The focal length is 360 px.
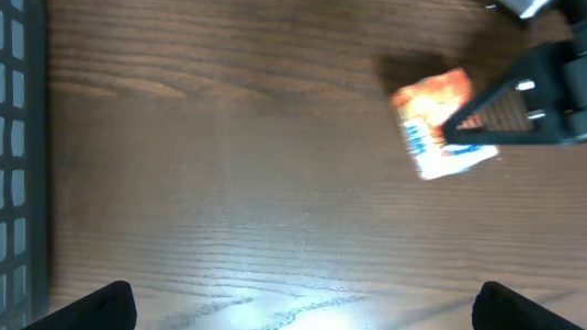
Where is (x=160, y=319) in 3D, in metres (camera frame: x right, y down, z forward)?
(-0.120, 0.141, 0.321)

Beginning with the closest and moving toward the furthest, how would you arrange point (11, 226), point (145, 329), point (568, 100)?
point (568, 100)
point (11, 226)
point (145, 329)

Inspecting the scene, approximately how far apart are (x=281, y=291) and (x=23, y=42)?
0.29 meters

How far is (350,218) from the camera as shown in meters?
0.33

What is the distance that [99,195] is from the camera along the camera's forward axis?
32.1 centimetres

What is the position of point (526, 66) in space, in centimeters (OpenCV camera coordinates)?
(15.0, -6.4, 22.5)

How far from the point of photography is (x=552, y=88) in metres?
0.22

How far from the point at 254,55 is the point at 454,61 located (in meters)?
0.18

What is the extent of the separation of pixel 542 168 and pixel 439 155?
5.69 inches

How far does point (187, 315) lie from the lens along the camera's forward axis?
32.1cm

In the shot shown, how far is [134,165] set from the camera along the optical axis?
12.66 inches

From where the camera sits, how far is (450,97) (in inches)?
10.48

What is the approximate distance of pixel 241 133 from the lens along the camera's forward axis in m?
0.32

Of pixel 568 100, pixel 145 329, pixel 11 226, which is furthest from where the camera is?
pixel 145 329

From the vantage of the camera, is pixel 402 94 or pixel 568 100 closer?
pixel 568 100

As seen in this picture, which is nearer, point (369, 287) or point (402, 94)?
point (402, 94)

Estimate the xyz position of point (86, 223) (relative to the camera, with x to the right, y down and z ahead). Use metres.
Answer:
(-0.185, 0.052, 0.320)

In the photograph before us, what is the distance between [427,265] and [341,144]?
0.456 feet

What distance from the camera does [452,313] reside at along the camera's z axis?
325 mm

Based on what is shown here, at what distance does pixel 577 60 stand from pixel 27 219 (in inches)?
15.41

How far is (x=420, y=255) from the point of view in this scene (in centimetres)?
32.5

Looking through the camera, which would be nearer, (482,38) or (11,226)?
(11,226)
